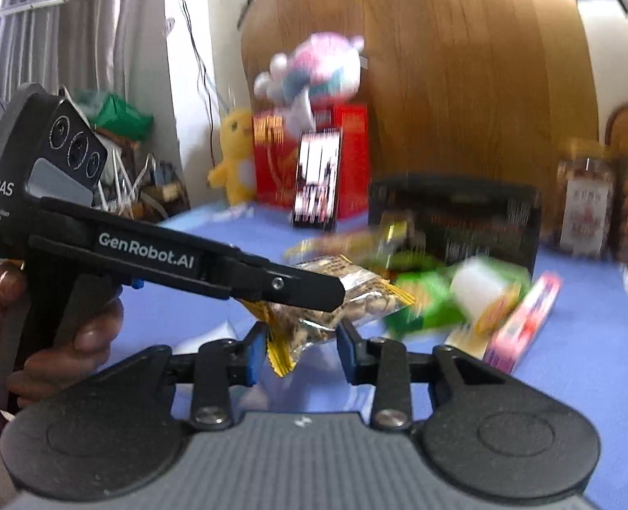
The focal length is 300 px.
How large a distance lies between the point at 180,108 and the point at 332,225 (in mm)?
578

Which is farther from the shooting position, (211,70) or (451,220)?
(211,70)

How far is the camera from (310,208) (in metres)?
0.454

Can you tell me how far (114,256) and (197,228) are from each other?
46.1cm

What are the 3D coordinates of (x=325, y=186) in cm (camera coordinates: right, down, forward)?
(1.7, -10.0, 44.1)

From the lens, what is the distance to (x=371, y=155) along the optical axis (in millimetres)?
553

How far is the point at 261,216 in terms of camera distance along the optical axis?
0.541 meters

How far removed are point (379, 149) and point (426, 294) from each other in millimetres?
387

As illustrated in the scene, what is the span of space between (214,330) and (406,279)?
16.5cm

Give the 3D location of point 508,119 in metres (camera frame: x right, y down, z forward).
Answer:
(0.301, -0.207, 0.368)

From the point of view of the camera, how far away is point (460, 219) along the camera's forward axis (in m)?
0.279

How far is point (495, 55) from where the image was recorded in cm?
33.1

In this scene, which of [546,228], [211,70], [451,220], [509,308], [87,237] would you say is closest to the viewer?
[87,237]

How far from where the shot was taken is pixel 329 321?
0.519ft

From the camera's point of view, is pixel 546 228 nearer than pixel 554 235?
No

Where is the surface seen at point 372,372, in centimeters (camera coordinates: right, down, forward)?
(1.9, 3.7, 9.1)

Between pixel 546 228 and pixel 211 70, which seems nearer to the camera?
pixel 546 228

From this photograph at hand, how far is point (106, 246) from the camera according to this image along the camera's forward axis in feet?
0.270

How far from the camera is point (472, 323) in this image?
0.188 m

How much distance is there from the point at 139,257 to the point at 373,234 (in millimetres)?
245

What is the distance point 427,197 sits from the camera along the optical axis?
29.7 cm

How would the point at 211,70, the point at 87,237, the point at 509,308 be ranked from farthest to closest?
the point at 211,70, the point at 509,308, the point at 87,237

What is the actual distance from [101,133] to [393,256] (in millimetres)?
830
